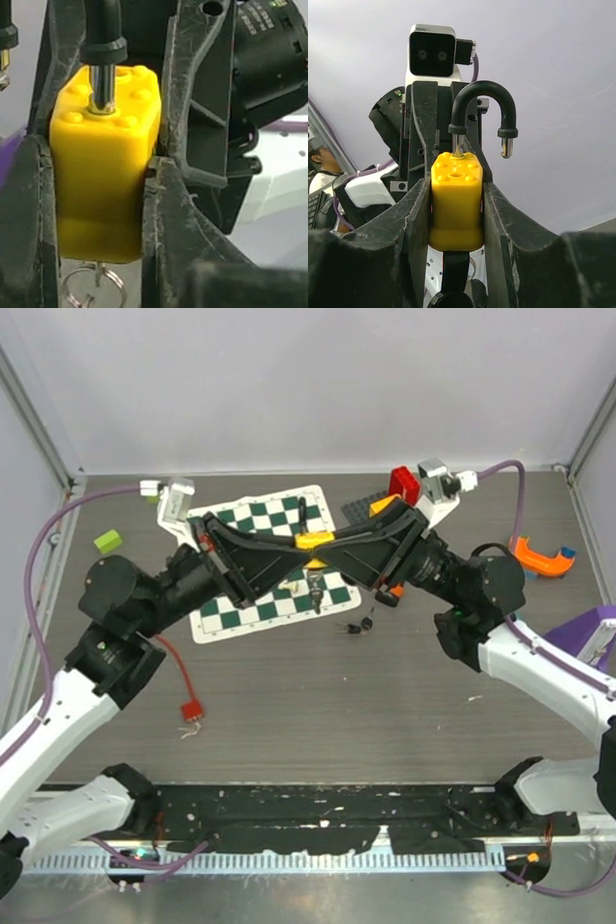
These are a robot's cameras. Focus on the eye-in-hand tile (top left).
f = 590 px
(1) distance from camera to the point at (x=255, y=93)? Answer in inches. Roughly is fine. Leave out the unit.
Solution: 12
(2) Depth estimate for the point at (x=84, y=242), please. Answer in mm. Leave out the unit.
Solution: 141
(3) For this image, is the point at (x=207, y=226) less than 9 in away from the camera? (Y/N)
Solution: Y
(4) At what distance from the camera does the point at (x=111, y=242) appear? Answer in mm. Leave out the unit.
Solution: 141
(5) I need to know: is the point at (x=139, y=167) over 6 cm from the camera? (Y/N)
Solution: Y
